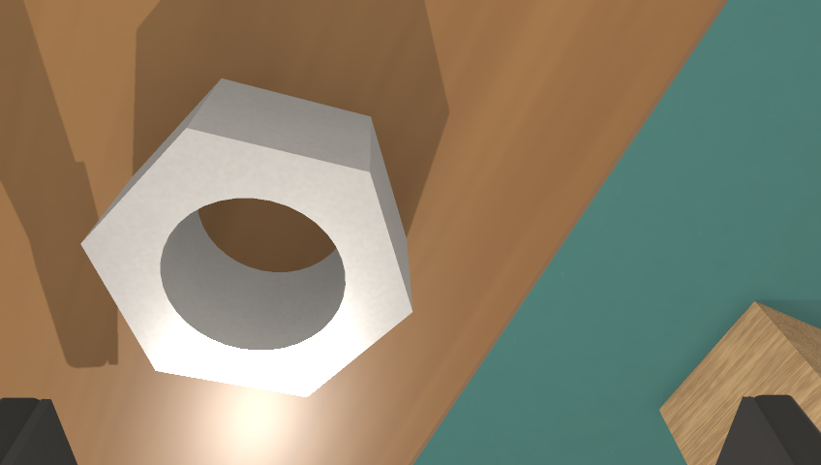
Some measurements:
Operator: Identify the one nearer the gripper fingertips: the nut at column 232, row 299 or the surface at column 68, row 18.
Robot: the nut at column 232, row 299
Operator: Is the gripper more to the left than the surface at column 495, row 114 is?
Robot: yep
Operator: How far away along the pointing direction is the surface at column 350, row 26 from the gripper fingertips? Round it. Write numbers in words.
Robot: two centimetres
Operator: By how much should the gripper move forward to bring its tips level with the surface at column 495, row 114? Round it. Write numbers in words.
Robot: two centimetres
